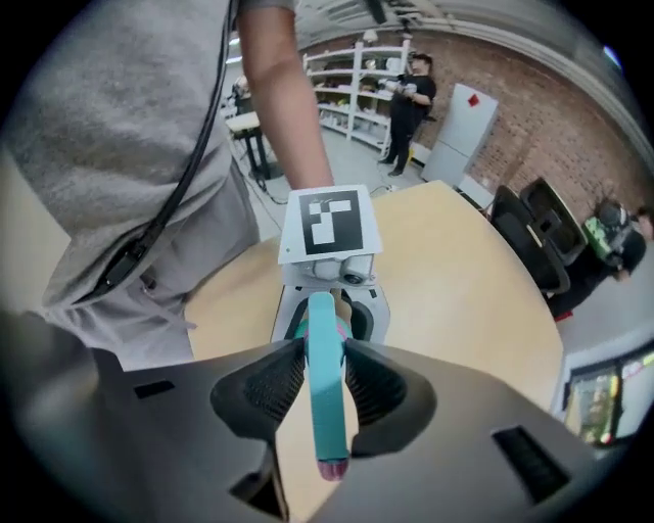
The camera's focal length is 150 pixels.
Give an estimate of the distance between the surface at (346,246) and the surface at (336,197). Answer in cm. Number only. 3.9
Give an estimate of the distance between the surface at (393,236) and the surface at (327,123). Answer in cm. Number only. 375.1
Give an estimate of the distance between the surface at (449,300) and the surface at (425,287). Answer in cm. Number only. 6.4
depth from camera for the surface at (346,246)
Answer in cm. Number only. 12.1
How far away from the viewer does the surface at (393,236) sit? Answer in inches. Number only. 14.6
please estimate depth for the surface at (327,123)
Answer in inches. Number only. 104.8
